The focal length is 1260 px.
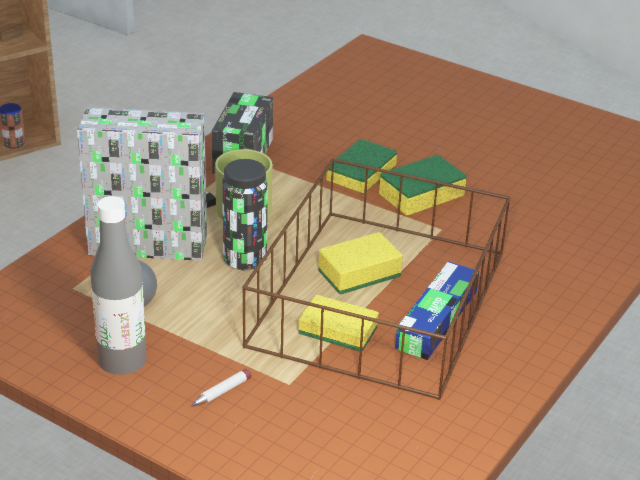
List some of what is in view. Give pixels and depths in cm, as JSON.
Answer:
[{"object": "jar", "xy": [244, 213], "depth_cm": 167.1}, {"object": "sponge", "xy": [360, 263], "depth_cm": 169.2}]

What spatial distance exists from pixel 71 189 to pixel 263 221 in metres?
2.035

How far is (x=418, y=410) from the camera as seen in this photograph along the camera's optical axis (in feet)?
4.962

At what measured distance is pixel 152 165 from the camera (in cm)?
166.1

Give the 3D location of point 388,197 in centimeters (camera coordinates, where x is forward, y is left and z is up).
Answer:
(188.2, -10.2, 6.3)

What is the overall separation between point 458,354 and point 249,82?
2.719 meters

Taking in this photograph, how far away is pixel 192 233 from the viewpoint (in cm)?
172.1

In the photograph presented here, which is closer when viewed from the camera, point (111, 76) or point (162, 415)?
point (162, 415)

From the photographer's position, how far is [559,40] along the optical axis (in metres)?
4.537

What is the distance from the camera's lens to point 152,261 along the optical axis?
1742 mm

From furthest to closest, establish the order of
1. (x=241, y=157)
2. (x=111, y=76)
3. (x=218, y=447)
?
(x=111, y=76)
(x=241, y=157)
(x=218, y=447)

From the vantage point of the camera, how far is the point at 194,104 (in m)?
4.060

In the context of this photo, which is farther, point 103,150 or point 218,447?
point 103,150

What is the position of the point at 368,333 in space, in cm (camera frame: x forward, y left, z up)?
(160.2, -6.2, -11.9)

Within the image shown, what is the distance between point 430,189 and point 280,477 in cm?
59.3

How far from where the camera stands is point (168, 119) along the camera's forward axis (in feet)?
5.466

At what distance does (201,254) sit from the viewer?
5.710 feet

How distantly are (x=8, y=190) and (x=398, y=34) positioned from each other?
1.607 meters
